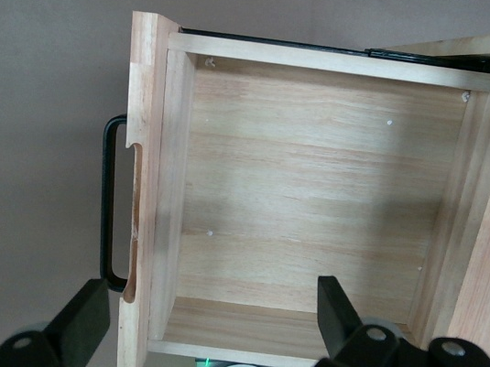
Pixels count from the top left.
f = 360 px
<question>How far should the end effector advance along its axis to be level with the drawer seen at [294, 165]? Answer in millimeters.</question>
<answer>Around 194 mm</answer>
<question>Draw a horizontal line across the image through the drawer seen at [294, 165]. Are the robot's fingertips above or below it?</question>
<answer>Below</answer>
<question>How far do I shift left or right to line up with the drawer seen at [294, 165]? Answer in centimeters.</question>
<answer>7.0 cm right</answer>
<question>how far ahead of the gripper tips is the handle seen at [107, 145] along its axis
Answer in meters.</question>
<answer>Around 0.142 m</answer>
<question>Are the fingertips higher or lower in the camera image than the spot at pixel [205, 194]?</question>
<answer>Lower</answer>
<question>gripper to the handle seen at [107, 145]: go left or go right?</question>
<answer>Left</answer>
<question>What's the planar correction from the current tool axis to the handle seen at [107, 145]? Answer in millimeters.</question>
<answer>96 mm left, 36 mm up</answer>
